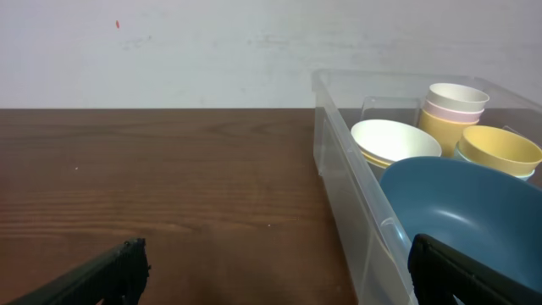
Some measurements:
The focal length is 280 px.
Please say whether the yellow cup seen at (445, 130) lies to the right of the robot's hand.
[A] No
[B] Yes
B
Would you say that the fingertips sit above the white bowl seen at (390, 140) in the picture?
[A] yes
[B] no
B
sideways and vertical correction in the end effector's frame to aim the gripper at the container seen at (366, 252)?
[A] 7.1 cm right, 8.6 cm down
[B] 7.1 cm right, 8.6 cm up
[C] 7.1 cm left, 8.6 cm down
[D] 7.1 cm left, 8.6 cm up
A
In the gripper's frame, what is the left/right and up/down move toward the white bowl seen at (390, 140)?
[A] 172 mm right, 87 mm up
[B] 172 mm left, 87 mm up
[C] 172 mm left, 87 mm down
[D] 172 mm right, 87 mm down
D
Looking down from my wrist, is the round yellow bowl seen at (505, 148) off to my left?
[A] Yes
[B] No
B
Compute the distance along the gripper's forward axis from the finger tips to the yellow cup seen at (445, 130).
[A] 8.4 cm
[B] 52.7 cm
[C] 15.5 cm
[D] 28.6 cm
D
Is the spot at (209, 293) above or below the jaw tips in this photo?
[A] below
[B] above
A
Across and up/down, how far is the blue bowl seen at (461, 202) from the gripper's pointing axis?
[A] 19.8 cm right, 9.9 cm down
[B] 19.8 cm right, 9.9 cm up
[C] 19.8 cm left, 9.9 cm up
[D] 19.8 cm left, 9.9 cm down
A
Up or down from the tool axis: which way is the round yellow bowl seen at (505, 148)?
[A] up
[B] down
B
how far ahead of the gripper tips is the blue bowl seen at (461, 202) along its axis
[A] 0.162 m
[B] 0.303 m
A
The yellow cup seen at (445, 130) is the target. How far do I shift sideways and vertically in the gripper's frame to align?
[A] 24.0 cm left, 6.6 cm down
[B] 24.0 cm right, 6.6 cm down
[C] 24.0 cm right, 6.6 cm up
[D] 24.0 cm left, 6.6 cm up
B
